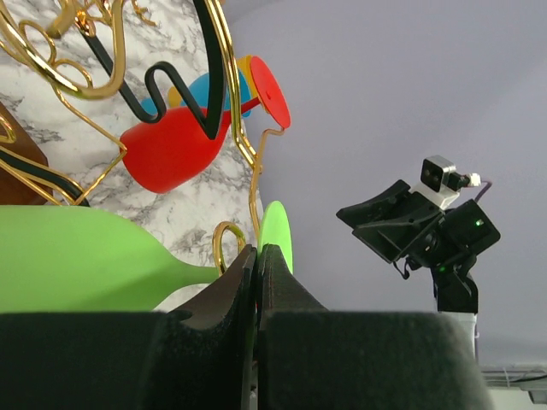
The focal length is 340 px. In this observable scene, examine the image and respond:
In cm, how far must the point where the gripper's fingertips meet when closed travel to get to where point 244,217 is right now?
66.9

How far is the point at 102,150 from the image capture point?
45.5 centimetres

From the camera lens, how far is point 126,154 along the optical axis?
35.3 cm

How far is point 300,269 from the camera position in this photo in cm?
95.9

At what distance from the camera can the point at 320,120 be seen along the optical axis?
34.68 inches

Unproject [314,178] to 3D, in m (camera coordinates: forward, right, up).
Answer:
(0.908, 0.101, 0.085)

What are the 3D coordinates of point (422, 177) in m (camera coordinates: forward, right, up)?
(0.498, 0.218, 0.048)

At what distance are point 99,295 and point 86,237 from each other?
0.025m

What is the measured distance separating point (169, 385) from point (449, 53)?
0.906 metres

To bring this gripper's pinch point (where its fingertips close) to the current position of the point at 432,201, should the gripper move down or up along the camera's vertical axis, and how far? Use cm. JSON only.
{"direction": "up", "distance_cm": 3.0}

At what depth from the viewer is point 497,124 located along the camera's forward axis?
0.739m

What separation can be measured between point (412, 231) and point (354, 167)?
43.9 cm

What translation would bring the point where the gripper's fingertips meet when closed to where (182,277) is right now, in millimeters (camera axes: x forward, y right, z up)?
(12, -38, -14)

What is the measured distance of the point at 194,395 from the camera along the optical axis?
4.4cm

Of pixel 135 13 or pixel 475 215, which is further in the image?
pixel 135 13

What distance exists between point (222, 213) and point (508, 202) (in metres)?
0.644

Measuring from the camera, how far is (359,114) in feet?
2.769

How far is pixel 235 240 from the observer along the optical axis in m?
0.753

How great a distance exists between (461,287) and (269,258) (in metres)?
0.480

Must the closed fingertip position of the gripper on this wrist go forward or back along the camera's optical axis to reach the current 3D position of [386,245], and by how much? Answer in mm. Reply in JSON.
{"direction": "forward", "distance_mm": 303}

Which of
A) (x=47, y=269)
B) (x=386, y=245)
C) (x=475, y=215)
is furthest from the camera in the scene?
(x=475, y=215)

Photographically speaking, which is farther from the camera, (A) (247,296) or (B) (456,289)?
(B) (456,289)

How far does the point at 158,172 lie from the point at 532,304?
2.827 feet

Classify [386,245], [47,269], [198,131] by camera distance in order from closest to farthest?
[47,269] < [198,131] < [386,245]

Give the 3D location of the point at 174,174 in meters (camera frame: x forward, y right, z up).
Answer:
(0.361, -0.110, 0.038)

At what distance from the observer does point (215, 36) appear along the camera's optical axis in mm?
194

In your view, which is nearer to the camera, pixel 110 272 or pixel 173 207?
pixel 110 272
